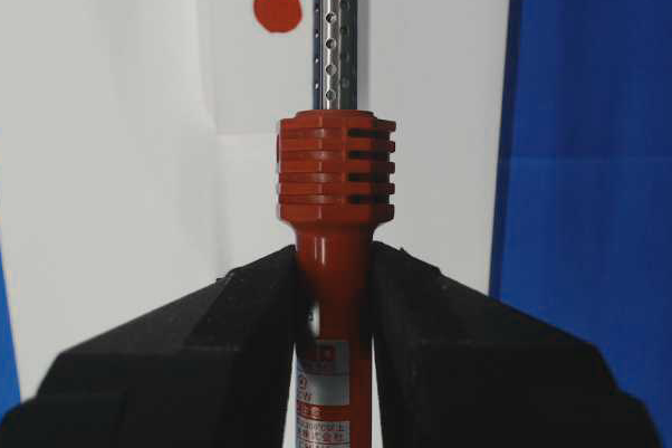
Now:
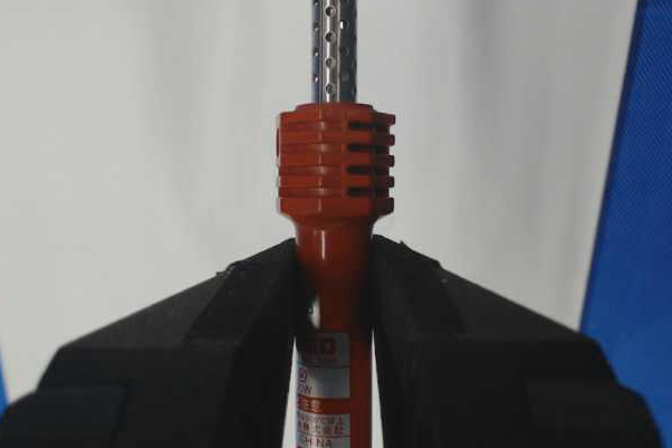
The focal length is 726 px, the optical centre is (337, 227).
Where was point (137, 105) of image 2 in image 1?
[143, 236]
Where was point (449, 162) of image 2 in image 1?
hidden
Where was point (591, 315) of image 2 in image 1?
hidden
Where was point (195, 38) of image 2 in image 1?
[186, 187]
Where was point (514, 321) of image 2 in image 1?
on the gripper
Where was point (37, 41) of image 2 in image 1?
[70, 193]
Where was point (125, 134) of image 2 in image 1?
[133, 257]
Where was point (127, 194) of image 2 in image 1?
[134, 302]
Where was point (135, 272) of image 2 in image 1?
hidden
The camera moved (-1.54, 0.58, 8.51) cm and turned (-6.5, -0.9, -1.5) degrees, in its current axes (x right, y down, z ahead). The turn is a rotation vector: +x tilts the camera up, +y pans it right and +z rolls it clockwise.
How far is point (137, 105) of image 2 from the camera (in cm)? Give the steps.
Same point in image 1: (143, 236)
Lens distortion: small
Without the rotation = (143, 236) rotated by (6.5, 0.9, 1.5) degrees = (155, 149)
Shift in y = 149 - 105 = 44 px
Pixels from centre = 149 - 227 = -78 px
Depth = (focal length · move down - pixels from centre · move ahead) / shift = (726 · 0.58 - (-78) · 8.51) / 44 = (421.08 - (-663.78)) / 44 = 1084.86 / 44 = 24.7 cm
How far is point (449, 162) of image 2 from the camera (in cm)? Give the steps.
Same point in image 1: hidden, so can't triangulate
Estimated depth ≈ 27.0 cm
